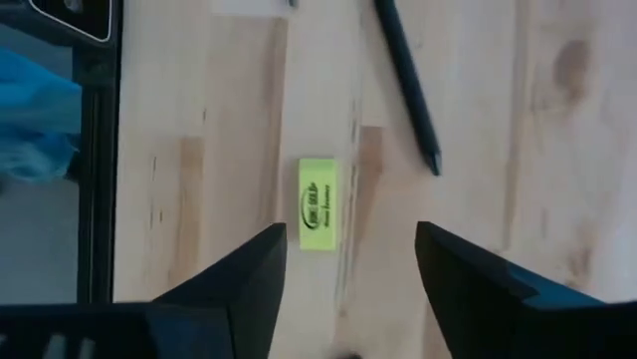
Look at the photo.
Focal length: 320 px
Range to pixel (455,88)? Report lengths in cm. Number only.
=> 17.2
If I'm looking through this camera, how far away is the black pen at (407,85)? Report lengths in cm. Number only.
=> 17.1
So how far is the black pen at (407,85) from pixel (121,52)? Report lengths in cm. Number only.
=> 15.9
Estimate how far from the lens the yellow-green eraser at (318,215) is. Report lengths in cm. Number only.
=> 17.8
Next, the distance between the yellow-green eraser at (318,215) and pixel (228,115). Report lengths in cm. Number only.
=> 7.4
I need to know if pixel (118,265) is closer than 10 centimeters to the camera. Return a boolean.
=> false
